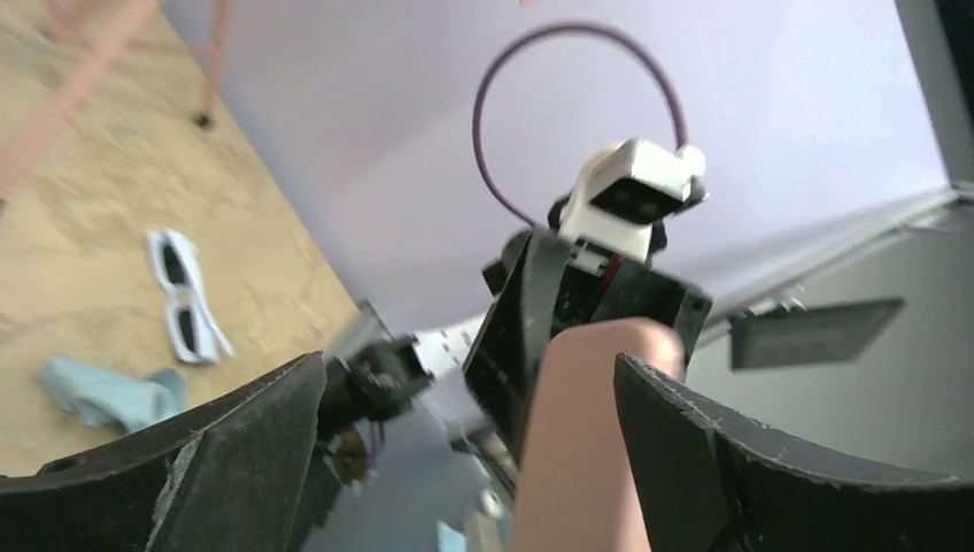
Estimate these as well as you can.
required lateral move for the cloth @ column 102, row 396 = left
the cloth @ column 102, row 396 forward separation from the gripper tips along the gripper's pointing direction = 10.2 cm
